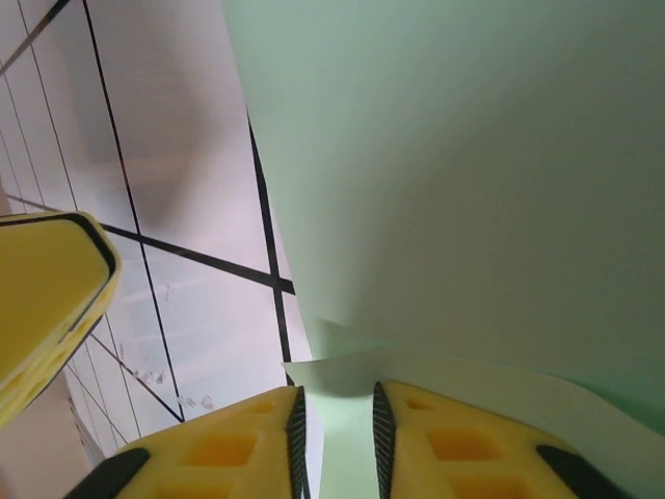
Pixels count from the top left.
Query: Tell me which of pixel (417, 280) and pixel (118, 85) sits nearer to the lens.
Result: Pixel (417, 280)
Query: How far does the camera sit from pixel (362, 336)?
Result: Approx. 9.4 cm
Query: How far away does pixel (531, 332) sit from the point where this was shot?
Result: Approx. 6.5 cm
